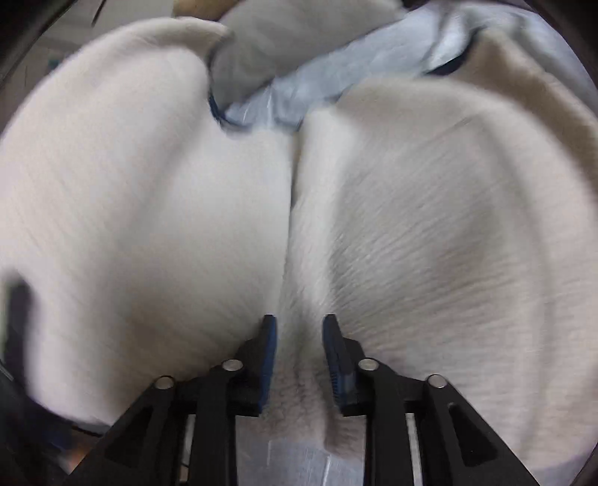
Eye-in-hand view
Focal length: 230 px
I'd like the distance from the camera to the spot at pixel (433, 384). Round it.
0.06 metres or so.

Estimate depth: the spot at pixel (408, 405). Round it.
0.06 metres.

Tell me the distance between the camera and the spot at pixel (247, 377). Round it.
It's 0.07 metres away.

